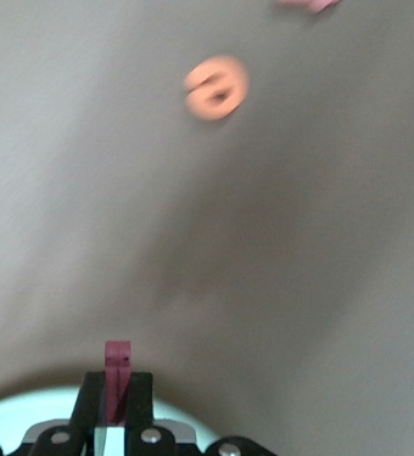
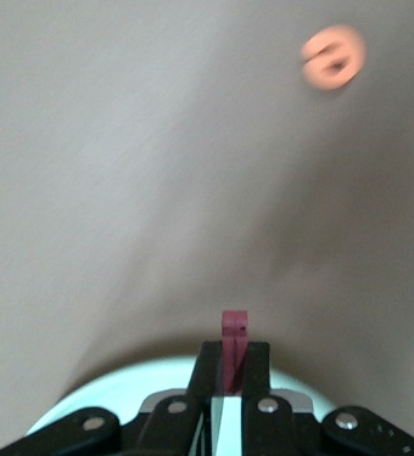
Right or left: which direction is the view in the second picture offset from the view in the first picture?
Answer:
left
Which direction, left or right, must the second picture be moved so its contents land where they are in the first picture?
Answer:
left
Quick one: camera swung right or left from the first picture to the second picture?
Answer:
left
